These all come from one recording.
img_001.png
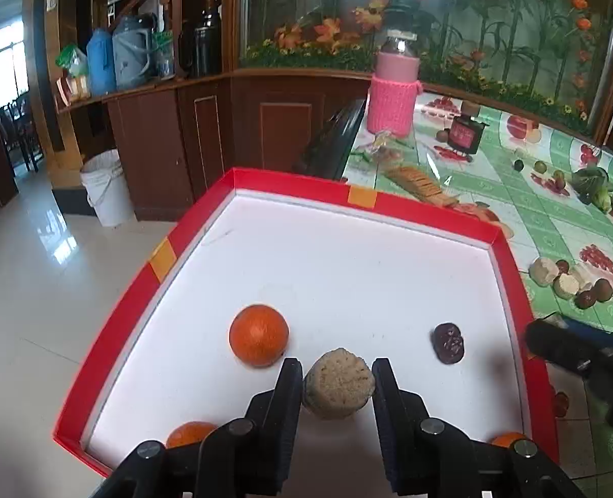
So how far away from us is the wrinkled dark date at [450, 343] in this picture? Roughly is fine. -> 17 centimetres from the camera.
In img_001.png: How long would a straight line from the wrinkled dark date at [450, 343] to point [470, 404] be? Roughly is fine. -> I get 4 centimetres.
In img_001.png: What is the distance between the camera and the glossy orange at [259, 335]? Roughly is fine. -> Depth: 15 centimetres.
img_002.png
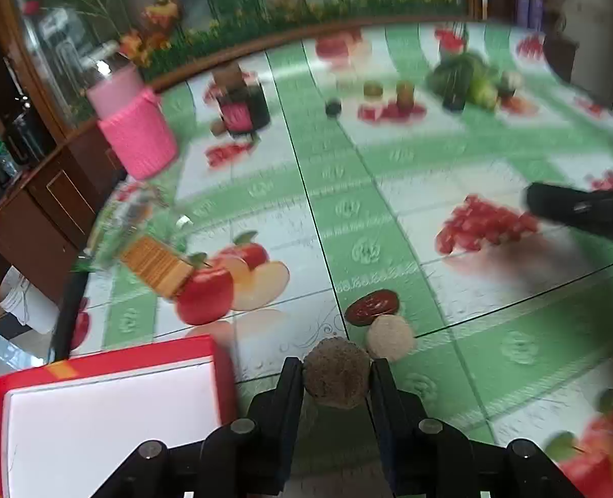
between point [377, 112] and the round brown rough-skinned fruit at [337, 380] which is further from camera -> I'd go with point [377, 112].
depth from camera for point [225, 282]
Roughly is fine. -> I'd say 22 centimetres.
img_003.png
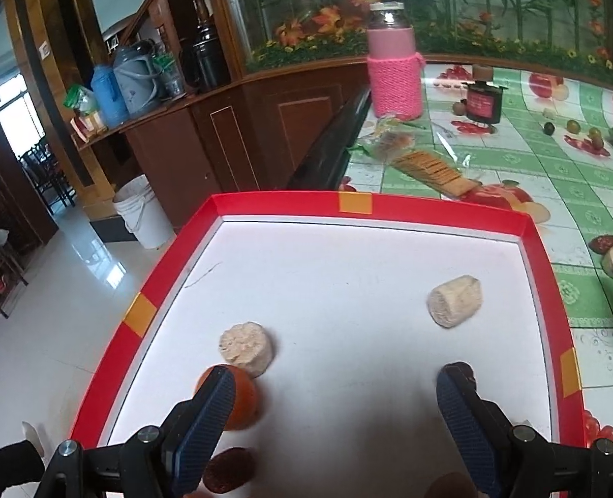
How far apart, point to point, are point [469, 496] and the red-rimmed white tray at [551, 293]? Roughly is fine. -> Approximately 13 centimetres.
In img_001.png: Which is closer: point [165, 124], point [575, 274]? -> Looks like point [575, 274].
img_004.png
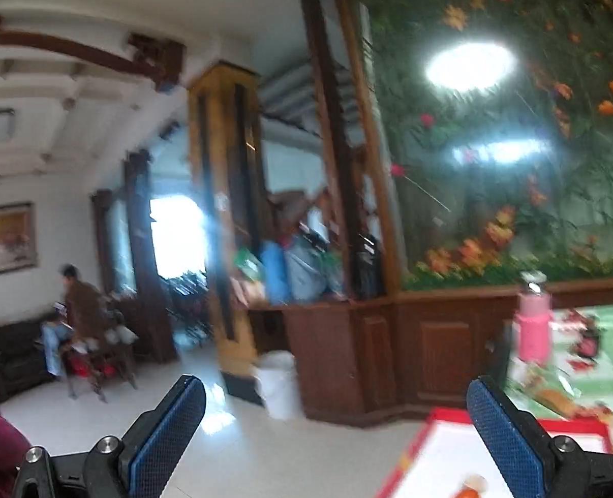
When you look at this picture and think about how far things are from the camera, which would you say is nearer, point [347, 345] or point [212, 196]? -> That's point [347, 345].
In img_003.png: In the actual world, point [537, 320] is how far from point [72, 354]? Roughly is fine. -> Approximately 184 centimetres.
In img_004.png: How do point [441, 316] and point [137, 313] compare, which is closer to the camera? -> It's point [441, 316].
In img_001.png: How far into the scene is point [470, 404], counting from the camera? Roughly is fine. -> About 15 centimetres from the camera.
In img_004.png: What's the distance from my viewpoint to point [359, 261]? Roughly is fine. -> Its depth is about 156 centimetres.
